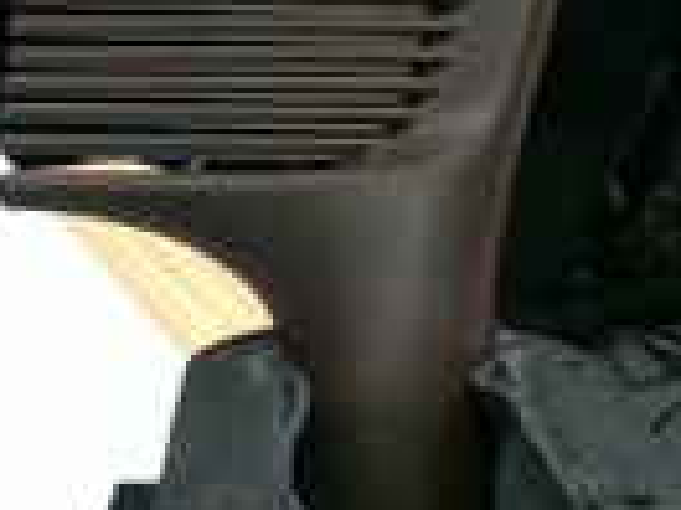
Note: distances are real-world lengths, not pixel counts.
What distance separates the spot at pixel (559, 95) from the spot at pixel (337, 327)?
1682 mm
Please report the distance between the lens and the spot at pixel (497, 69).
87 mm
Depth to the spot at pixel (451, 64), please.
87 mm
